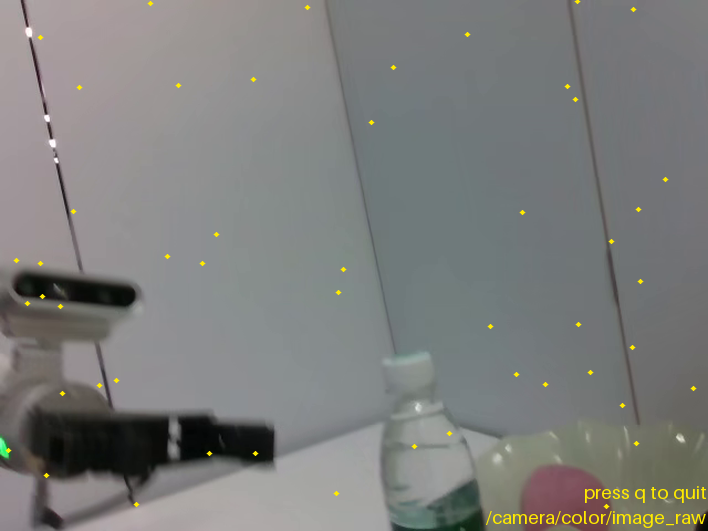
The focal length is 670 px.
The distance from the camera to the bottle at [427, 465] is 39.9 cm.
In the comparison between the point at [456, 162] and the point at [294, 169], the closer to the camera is the point at [456, 162].
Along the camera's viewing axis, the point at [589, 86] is 58.2 cm out.
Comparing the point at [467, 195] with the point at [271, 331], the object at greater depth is the point at [271, 331].
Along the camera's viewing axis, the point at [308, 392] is 90.1 cm out.
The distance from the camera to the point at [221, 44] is 86.2 cm.
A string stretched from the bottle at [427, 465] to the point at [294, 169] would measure 57.5 cm.
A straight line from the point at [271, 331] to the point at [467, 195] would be 31.8 cm long.
